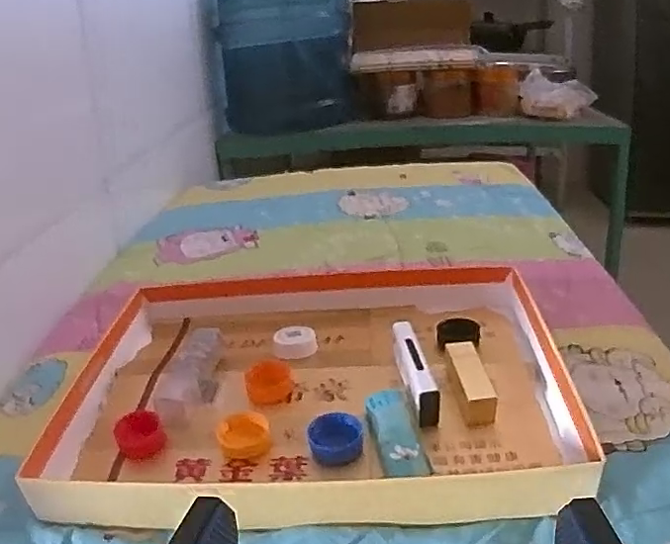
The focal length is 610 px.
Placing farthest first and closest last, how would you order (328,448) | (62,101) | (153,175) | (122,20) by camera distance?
(153,175)
(122,20)
(62,101)
(328,448)

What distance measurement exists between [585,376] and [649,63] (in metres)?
1.89

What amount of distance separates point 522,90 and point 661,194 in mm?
1176

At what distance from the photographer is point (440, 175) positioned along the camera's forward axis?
83.7 centimetres

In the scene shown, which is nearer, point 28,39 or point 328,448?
point 328,448

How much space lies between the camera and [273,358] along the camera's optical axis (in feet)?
1.37

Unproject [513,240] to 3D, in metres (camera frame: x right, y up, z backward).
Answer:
(0.178, 0.034, -0.599)

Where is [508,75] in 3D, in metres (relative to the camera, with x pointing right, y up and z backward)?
(0.340, 0.406, -1.164)

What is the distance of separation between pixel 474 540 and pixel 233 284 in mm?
286

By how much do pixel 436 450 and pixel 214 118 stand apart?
966 mm

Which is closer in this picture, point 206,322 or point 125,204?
point 206,322

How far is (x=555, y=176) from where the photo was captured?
7.388 feet

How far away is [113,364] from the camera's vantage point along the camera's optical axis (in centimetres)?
41.4

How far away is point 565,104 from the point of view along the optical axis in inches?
44.25

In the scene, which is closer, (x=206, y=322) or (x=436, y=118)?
(x=206, y=322)

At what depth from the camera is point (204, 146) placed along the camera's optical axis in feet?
3.52

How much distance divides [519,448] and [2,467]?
0.32 meters

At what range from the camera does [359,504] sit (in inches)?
10.47

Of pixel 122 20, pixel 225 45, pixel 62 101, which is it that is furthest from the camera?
pixel 225 45

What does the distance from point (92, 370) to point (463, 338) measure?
251 millimetres

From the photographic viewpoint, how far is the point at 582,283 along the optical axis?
0.50m

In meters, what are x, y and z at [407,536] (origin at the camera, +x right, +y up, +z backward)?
(0.032, -0.123, -0.265)

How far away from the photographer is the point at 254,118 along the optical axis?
3.895 feet
